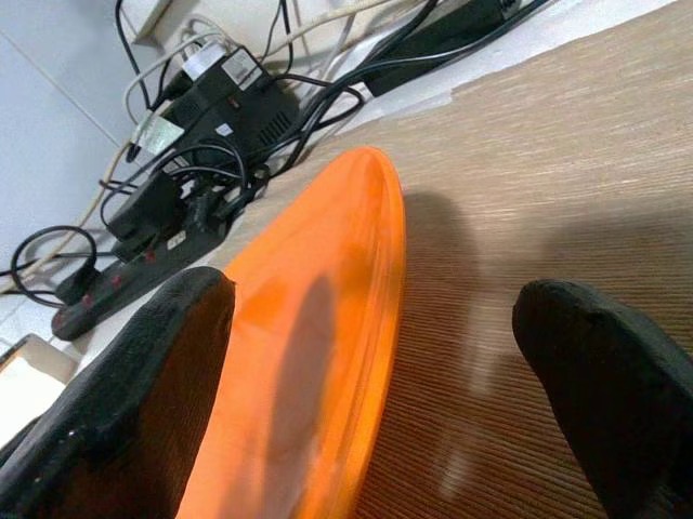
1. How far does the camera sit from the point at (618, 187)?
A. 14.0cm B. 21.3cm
A. 14.0cm
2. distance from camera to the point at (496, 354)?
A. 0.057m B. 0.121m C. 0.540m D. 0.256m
B. 0.121m
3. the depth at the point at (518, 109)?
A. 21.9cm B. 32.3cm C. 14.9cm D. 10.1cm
A. 21.9cm
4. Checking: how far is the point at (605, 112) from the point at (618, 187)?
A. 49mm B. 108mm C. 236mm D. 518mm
A. 49mm
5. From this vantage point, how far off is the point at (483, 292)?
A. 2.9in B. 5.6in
B. 5.6in
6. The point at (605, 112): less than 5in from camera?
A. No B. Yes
A. No
